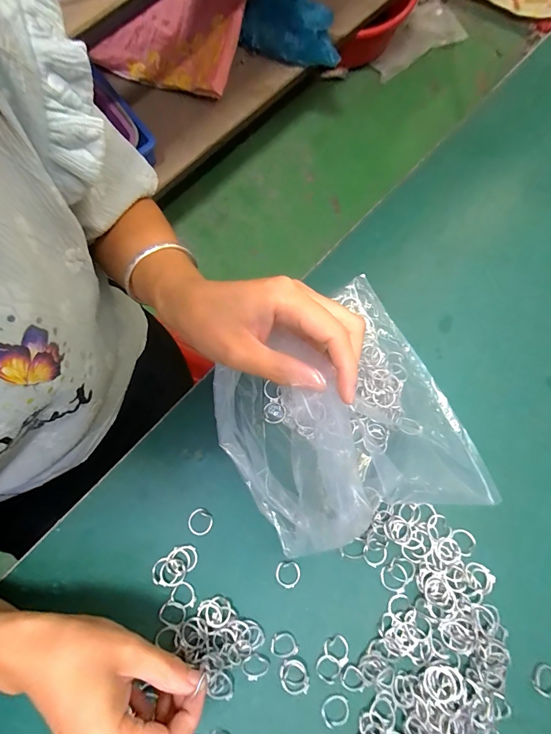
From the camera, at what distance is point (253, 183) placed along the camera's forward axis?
112.4 centimetres

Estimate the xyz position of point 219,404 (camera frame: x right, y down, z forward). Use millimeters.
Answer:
(-44, 29, 276)

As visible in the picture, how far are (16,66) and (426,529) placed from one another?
417mm

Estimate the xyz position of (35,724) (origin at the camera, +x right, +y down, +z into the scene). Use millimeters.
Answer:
(-191, 283, 287)

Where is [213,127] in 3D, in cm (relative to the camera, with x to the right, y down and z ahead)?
(-17.6, -67.9, 100.0)

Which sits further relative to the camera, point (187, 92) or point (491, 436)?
point (187, 92)

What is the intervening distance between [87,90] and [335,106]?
121.1cm

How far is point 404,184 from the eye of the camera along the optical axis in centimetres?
36.4

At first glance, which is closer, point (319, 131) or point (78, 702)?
point (78, 702)

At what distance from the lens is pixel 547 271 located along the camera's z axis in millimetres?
358

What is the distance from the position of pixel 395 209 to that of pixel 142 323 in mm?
327

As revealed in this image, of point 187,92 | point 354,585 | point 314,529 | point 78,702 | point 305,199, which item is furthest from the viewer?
point 305,199

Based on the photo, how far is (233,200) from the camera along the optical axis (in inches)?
44.93

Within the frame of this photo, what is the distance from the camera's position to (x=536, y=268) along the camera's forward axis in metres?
0.36

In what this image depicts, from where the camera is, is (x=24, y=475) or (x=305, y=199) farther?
(x=305, y=199)

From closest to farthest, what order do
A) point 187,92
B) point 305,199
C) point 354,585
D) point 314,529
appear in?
point 314,529
point 354,585
point 187,92
point 305,199

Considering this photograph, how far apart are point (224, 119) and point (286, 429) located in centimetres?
101.9

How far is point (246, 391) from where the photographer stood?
0.29 metres

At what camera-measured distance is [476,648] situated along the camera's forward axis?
0.30m

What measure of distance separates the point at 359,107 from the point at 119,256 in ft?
3.89

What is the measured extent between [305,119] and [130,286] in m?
1.19

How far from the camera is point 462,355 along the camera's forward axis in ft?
1.15

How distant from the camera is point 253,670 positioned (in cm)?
29.7
